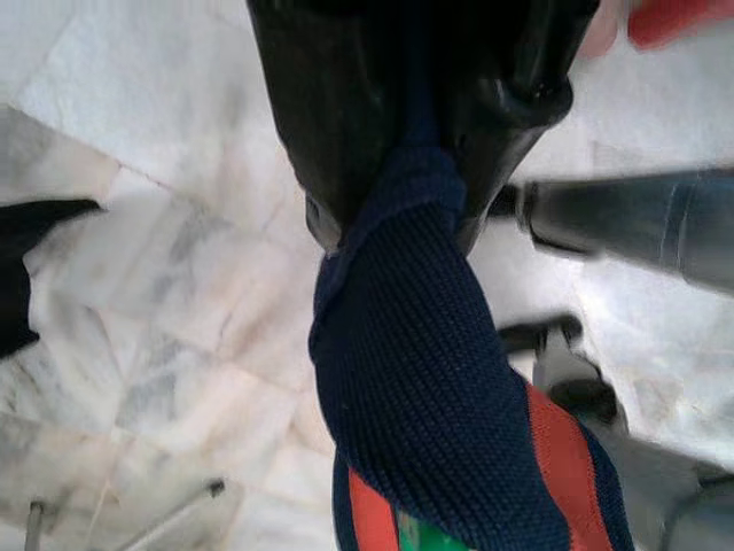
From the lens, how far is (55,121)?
856 millimetres

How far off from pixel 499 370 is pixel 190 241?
900 mm

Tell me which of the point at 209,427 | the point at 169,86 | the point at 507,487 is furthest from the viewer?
the point at 209,427

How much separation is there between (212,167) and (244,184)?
67 mm

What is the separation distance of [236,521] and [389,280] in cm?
114.0

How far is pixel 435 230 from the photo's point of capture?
6.0 centimetres

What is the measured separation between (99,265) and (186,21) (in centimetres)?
48.8

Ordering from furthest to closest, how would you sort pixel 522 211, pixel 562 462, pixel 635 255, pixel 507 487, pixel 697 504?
pixel 522 211 > pixel 635 255 > pixel 697 504 > pixel 562 462 > pixel 507 487

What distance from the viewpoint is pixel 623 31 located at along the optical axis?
0.76 meters

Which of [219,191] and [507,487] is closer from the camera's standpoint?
[507,487]

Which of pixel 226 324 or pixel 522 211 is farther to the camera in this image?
pixel 226 324

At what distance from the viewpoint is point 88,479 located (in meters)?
1.02

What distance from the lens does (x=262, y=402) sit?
37.37 inches

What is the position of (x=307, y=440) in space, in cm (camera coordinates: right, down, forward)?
(-12.4, 33.0, 96.4)

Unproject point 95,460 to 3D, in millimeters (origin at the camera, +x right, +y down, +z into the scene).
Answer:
(-598, 393, 1008)

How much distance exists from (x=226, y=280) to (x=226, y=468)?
0.42 metres

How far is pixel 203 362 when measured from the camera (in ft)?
3.07

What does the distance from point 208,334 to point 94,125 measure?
1.460 ft

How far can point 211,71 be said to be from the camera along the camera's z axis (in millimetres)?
815

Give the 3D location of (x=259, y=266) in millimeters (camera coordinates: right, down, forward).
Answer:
(-206, -30, 884)

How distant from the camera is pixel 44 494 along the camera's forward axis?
1.04m

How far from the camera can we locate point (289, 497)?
1.00 metres

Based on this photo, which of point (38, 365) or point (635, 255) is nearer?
point (635, 255)
